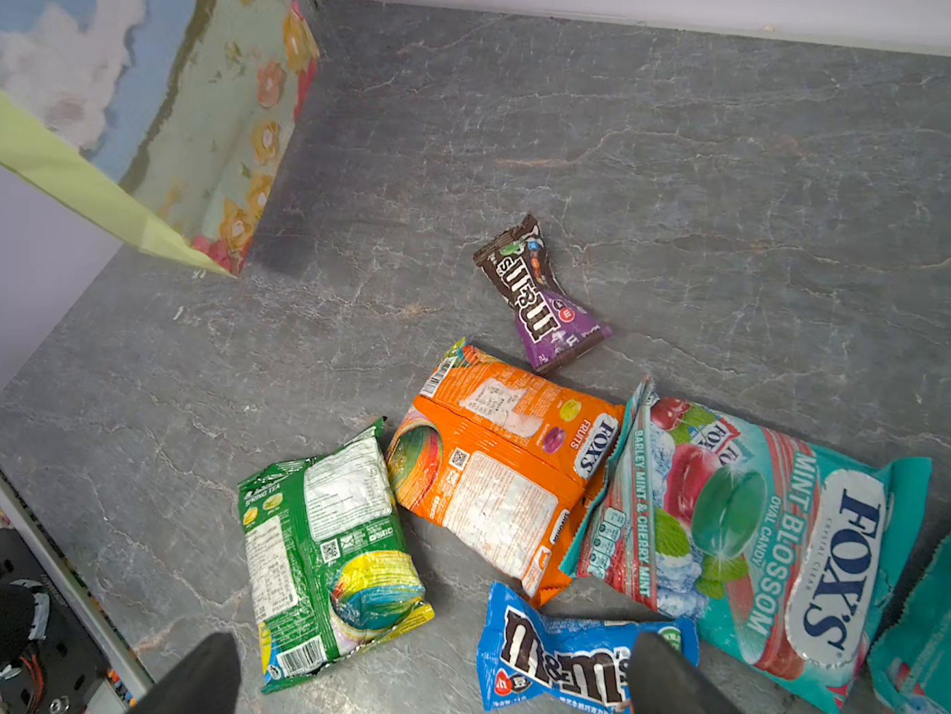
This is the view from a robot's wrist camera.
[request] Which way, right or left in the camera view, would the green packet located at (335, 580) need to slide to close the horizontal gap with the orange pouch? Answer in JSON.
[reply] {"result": "right"}
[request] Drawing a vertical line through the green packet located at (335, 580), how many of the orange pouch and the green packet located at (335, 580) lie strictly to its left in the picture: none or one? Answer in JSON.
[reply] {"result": "none"}
